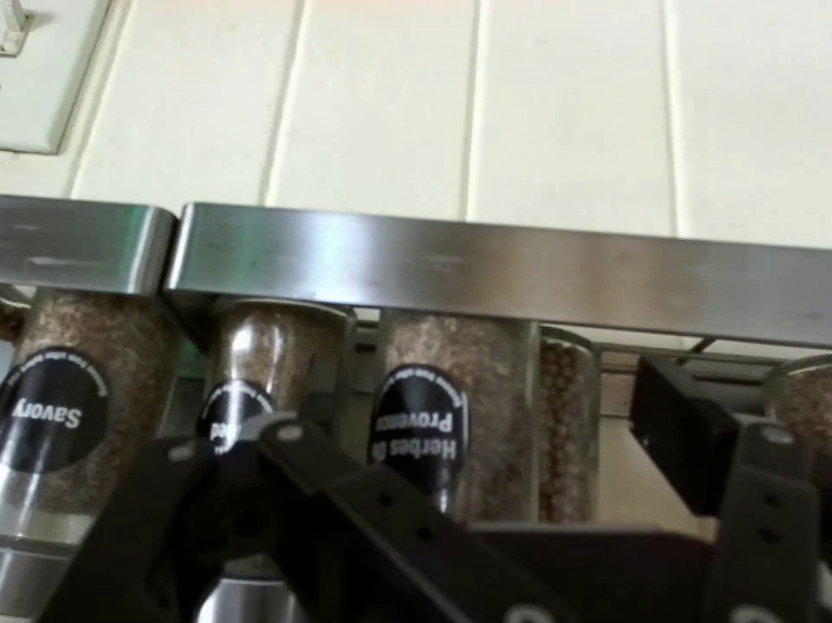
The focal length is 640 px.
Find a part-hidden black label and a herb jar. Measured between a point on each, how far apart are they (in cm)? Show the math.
Part-hidden black label: at (49, 406), depth ≈ 15.8 cm
Herb jar: at (566, 367), depth ≈ 18.4 cm
Offset across the image ≈ 13.6 cm
Depth offset = 18.4 - 15.8 = 2.6 cm
Straight-line distance = √(offset across the image² + depth offset²) = √(13.6² + 2.6²) = 13.8 cm
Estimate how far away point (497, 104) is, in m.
0.273
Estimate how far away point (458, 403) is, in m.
0.148
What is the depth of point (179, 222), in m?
0.165
